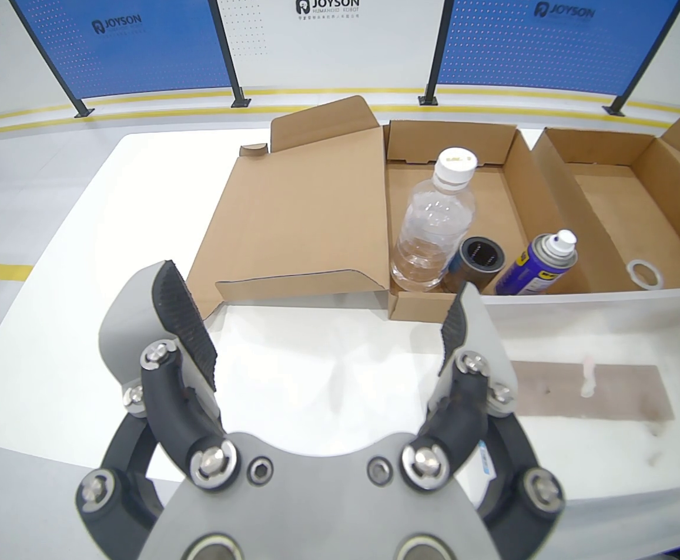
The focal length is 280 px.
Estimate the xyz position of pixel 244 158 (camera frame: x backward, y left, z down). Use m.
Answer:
(-0.507, 0.178, -0.225)

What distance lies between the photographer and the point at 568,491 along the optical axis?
25.9 centimetres

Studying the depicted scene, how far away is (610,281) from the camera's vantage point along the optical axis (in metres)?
0.333

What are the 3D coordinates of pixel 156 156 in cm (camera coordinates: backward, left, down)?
(-52.8, 36.5, -24.6)

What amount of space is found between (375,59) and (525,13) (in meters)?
0.971

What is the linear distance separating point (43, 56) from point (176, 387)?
343.6cm

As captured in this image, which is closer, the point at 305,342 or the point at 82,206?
the point at 305,342

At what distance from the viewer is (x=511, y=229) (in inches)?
16.55

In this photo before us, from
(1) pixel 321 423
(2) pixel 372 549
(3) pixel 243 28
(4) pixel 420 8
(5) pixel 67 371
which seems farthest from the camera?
(3) pixel 243 28

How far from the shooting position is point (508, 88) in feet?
6.690

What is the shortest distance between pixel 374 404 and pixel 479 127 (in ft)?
1.456

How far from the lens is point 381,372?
321 mm

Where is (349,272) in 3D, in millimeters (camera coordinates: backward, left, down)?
(-272, -9, -7)

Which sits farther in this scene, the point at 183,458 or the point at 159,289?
the point at 159,289

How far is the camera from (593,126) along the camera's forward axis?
197.4 cm

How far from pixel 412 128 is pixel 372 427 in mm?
440

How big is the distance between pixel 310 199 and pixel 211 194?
0.192 m

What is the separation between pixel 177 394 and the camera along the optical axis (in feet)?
0.244

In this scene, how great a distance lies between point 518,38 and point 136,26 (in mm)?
2618

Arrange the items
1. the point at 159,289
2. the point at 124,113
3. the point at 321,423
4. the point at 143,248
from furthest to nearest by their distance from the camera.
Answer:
the point at 124,113 > the point at 143,248 > the point at 321,423 > the point at 159,289

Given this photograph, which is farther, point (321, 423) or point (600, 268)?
point (600, 268)

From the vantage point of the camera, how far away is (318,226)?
0.373m

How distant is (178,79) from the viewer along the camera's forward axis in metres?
2.061
